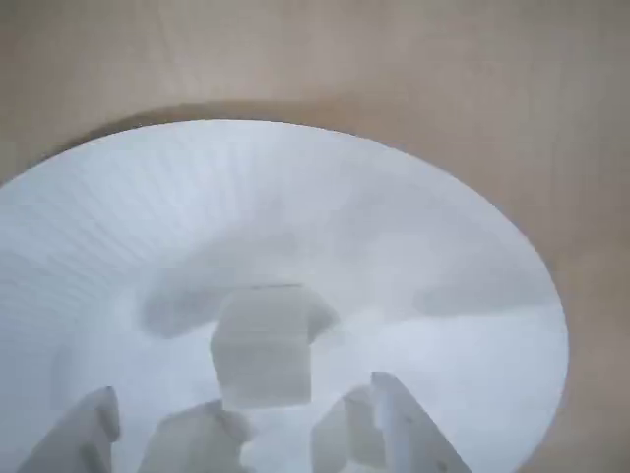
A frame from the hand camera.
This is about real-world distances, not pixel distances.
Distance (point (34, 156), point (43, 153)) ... 0.1 inches.
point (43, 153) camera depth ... 3.6 inches.
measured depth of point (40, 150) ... 3.6 inches.
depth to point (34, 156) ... 3.6 inches.
